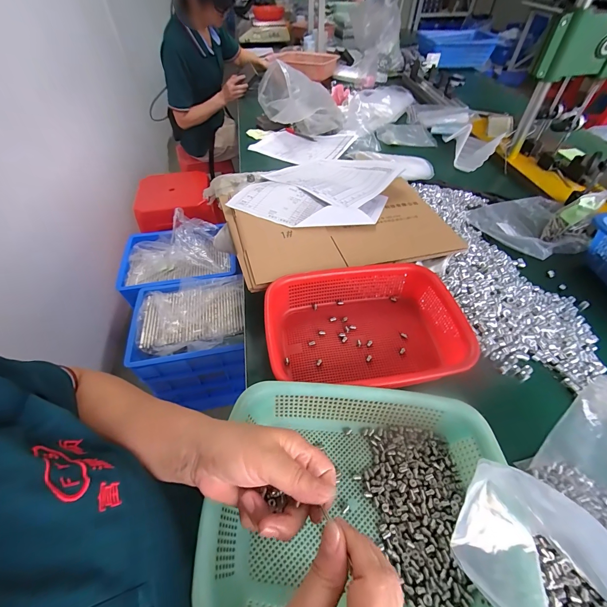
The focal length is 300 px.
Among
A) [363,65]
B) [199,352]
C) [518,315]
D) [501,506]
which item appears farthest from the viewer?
[363,65]

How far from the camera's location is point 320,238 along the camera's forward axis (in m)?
0.57

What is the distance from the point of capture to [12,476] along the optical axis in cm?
16.4

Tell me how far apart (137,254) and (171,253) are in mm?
187

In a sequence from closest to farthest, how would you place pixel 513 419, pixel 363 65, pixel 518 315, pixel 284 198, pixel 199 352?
pixel 513 419 < pixel 518 315 < pixel 284 198 < pixel 199 352 < pixel 363 65

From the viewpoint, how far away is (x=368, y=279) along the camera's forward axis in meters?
0.52

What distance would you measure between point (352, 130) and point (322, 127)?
11.0cm

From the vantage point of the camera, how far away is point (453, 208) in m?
0.69

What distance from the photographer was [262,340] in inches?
19.99

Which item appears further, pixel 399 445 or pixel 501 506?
pixel 399 445

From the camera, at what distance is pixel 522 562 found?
25.8 centimetres

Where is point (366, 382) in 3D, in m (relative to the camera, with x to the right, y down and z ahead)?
(0.079, 0.099, 0.370)

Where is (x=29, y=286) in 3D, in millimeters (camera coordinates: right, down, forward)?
(-1164, -72, 1254)

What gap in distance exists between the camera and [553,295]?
0.55 meters

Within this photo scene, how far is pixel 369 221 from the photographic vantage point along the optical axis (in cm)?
59.0

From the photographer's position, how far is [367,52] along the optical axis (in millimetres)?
1130

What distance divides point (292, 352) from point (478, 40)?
5.572 feet

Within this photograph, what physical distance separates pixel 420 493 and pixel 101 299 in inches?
61.97

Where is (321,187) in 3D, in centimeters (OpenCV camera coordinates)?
(3.9, -25.4, 64.9)

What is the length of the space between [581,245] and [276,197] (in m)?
0.67

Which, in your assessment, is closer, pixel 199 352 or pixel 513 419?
pixel 513 419

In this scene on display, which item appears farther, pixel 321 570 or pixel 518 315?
pixel 518 315
